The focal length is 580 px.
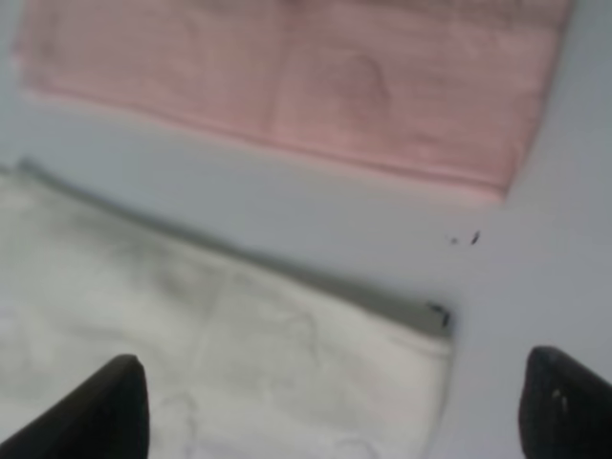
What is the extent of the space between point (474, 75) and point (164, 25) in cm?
14.6

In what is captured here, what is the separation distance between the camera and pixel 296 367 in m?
0.275

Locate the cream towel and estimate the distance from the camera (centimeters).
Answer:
[210,335], 27.7 centimeters

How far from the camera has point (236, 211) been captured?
277 millimetres

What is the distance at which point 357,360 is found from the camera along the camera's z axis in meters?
0.274

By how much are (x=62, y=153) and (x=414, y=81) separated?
170mm

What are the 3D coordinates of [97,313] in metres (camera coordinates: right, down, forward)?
(-0.100, 0.041, 0.280)

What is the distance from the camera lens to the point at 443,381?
272 mm

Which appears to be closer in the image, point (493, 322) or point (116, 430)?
point (116, 430)

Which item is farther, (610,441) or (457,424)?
(457,424)

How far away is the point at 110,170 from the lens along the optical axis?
279 millimetres

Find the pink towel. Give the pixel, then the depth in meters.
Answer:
[316,76], 0.275 meters

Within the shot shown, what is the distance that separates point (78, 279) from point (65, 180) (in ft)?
0.157

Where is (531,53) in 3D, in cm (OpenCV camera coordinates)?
(10.3, -7.9, 26.8)

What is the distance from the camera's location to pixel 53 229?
0.280 metres

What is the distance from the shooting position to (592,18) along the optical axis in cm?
26.7

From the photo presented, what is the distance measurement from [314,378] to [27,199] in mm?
161

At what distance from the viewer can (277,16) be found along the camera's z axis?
0.891 feet
